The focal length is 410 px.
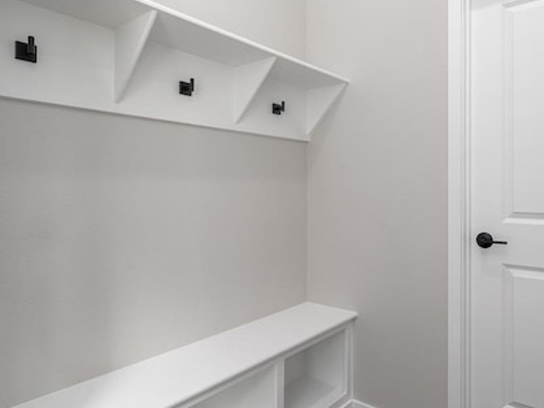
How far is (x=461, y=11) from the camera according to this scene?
154 centimetres

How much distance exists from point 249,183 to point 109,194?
24.3 inches

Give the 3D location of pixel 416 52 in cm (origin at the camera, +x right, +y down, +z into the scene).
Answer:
(63, -66, 169)

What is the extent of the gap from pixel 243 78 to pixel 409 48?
2.43 feet

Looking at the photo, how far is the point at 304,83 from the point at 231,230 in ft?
2.63

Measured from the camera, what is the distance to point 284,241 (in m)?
2.03

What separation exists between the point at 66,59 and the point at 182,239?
71cm

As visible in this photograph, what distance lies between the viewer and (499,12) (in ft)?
4.91

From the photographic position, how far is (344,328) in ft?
6.36

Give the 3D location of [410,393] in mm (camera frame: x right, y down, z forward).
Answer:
(616, 830, 1765)

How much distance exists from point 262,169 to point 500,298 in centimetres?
115

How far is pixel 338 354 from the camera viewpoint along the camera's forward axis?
197cm

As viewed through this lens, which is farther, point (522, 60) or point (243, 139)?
point (243, 139)

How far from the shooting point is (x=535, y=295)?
1.46m

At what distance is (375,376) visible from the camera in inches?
74.5

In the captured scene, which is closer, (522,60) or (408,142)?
(522,60)

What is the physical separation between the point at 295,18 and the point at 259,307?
1440 mm

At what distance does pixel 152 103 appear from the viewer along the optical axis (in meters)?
1.48

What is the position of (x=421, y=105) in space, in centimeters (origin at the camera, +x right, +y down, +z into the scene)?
(65, -43, 168)

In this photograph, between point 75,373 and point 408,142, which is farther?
point 408,142

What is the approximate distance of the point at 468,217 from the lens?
5.29 feet
